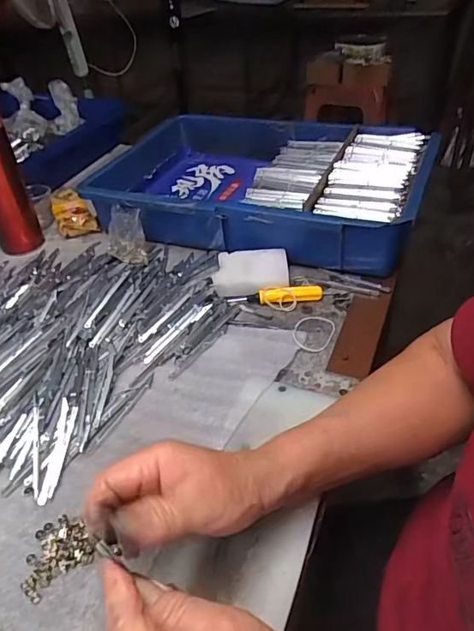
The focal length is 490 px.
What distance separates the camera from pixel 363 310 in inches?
20.14

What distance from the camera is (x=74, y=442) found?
409mm

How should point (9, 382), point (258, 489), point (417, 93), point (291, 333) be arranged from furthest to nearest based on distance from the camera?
point (417, 93) → point (291, 333) → point (9, 382) → point (258, 489)

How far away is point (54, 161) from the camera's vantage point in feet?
2.515

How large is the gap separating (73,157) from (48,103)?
200mm

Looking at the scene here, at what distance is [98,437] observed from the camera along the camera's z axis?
1.361 feet

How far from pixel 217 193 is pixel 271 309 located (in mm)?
277

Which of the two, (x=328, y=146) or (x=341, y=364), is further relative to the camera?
(x=328, y=146)

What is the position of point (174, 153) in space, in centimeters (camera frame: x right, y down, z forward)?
(-10.1, -26.1, 78.4)

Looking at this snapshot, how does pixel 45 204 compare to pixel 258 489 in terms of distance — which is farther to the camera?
pixel 45 204

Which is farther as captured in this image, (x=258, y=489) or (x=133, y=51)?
(x=133, y=51)

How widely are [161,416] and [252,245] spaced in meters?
0.241

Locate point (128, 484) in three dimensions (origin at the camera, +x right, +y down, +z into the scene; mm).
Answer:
(-61, 94, 272)

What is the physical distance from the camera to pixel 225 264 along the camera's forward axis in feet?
1.842

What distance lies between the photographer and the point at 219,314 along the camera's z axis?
1.693 ft

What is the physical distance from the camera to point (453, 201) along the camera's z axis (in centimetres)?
166.1

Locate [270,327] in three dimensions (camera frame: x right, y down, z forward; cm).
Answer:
(3.5, 1.2, 50.3)

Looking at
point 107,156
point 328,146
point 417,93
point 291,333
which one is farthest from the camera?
point 417,93

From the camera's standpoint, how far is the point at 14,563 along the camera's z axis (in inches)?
13.49

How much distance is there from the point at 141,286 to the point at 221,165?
34.1 centimetres

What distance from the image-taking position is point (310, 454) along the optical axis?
31.3cm

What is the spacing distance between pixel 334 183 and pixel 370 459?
0.367m

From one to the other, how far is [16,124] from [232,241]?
1.910 feet
